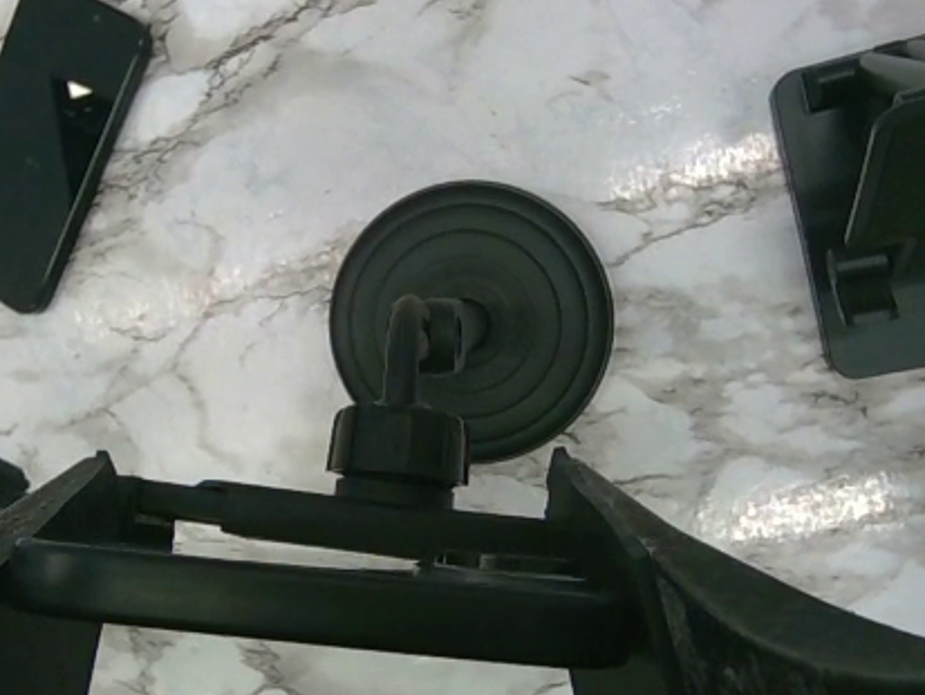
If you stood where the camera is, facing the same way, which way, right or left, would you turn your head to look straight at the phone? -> Left.
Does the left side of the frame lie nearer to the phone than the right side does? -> Yes.
